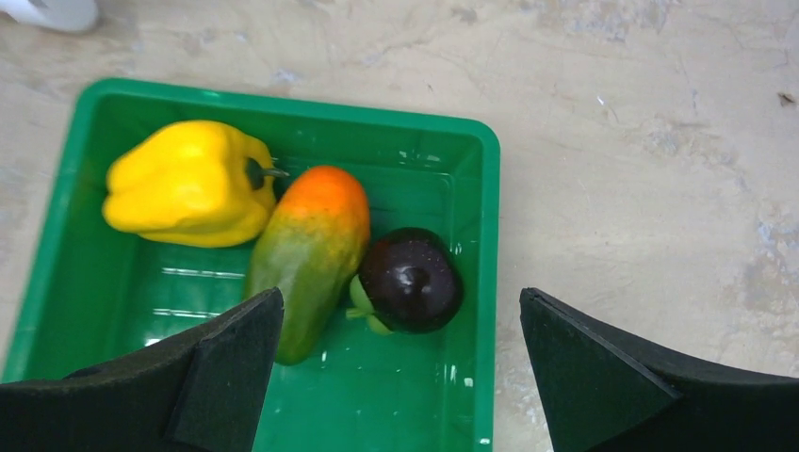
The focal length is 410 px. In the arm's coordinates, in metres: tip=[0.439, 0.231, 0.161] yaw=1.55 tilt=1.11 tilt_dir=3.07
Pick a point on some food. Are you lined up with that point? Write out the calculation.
Food: at (312, 242)
Spot straight below the gripper: (387, 323)
Offset right in the picture: about -0.044 m
Offset up in the picture: about 0.043 m
Picture right, in the arm's axes = (cos(yaw), sin(yaw)) = (cos(1.55), sin(1.55)) = (0.021, 1.000)
Picture up, in the arm's axes = (-sin(yaw), cos(yaw)) = (-1.000, 0.021)
Move = offset right * picture right + offset up * picture up = -0.044 * (0.021, 1.000) + 0.043 * (-1.000, 0.021) = (-0.044, -0.043) m
Goal = tip + move = (0.439, 0.231) + (-0.044, -0.043) = (0.395, 0.188) m
Length of the move = sqrt((-0.044)^2 + (-0.043)^2) = 0.062 m
Lined up (within 0.02 m)? 0.062 >= 0.02, so no
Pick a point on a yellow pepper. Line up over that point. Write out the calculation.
Yellow pepper: at (189, 198)
Spot straight below the gripper: (387, 323)
Offset right in the picture: about -0.107 m
Offset up in the picture: about 0.062 m
Picture right, in the arm's axes = (cos(yaw), sin(yaw)) = (cos(1.55), sin(1.55)) = (0.021, 1.000)
Picture up, in the arm's axes = (-sin(yaw), cos(yaw)) = (-1.000, 0.021)
Move = offset right * picture right + offset up * picture up = -0.107 * (0.021, 1.000) + 0.062 * (-1.000, 0.021) = (-0.064, -0.106) m
Goal = tip + move = (0.439, 0.231) + (-0.064, -0.106) = (0.375, 0.125) m
Length of the move = sqrt((-0.064)^2 + (-0.106)^2) = 0.124 m
Already lined up (within 0.02 m)? 0.124 >= 0.02, so no
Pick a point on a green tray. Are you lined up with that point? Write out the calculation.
Green tray: at (392, 393)
Spot straight below the gripper: (387, 323)
Offset right in the picture: about 0.006 m
Offset up in the picture: about -0.042 m
Picture right, in the arm's axes = (cos(yaw), sin(yaw)) = (cos(1.55), sin(1.55)) = (0.021, 1.000)
Picture up, in the arm's axes = (-sin(yaw), cos(yaw)) = (-1.000, 0.021)
Move = offset right * picture right + offset up * picture up = 0.006 * (0.021, 1.000) + (-0.042) * (-1.000, 0.021) = (0.042, 0.005) m
Goal = tip + move = (0.439, 0.231) + (0.042, 0.005) = (0.481, 0.236) m
Length of the move = sqrt(0.042^2 + 0.005^2) = 0.042 m
Lined up (within 0.02 m)? 0.042 >= 0.02, so no
